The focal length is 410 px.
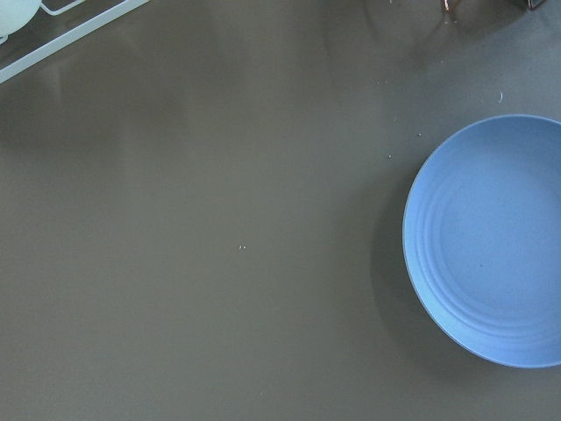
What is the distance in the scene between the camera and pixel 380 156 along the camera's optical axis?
38.8 cm

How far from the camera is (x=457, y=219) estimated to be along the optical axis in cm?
38.3

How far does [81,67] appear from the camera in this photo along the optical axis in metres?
0.378

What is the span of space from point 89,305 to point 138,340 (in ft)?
0.173

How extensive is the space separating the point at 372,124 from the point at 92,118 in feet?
0.856

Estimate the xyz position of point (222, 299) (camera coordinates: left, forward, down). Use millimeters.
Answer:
(53, 367, 78)

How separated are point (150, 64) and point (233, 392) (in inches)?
12.18

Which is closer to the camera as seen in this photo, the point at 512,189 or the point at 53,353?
the point at 53,353

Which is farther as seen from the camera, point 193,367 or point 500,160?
point 500,160

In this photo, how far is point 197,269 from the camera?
368mm

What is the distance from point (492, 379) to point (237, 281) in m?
0.250

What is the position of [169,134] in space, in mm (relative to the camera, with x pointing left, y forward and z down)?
(103, 378, -72)

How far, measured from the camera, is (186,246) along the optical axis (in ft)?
1.212

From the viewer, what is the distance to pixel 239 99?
1.260 ft

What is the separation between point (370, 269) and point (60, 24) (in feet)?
1.208

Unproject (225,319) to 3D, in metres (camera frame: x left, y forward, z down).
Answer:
(0.049, 0.365, 0.096)

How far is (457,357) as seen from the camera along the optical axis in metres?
0.374

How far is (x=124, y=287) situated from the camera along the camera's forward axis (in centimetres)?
36.3

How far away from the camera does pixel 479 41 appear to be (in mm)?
403

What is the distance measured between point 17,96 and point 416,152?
375 millimetres

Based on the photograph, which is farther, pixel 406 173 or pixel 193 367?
pixel 406 173
